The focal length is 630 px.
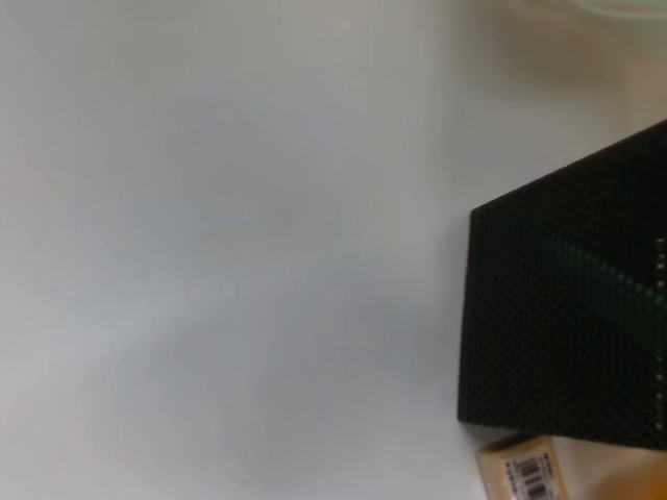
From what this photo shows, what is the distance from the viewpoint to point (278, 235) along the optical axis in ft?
0.649

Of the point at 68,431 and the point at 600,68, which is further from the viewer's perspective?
the point at 600,68

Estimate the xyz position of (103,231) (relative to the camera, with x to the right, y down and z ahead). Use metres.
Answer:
(-0.067, -0.006, 0.181)

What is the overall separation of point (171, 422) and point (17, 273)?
58 millimetres

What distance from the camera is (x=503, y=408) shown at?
187 mm

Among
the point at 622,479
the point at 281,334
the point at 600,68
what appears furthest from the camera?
the point at 600,68

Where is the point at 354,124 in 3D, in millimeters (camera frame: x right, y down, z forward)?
(5, -43, 213)

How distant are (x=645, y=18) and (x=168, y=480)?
24.5cm

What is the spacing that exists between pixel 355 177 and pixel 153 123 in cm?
6.6

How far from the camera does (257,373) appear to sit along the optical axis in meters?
0.188

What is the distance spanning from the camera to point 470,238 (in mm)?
217

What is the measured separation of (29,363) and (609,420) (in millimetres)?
148

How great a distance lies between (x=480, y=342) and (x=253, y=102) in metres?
0.105

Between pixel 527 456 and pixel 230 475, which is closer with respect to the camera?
pixel 230 475

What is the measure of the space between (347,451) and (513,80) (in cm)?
14.7

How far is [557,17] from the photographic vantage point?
0.247 m

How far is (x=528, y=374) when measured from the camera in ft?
0.584

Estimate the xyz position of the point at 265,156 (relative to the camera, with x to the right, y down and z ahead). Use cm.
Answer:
(-2.4, -3.0, 20.1)

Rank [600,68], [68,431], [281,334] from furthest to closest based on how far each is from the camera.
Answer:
[600,68]
[281,334]
[68,431]

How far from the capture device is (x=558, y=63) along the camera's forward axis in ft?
0.806

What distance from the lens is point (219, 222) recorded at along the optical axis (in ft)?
0.631

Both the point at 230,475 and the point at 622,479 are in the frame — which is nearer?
the point at 230,475

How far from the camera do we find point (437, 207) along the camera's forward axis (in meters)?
0.218
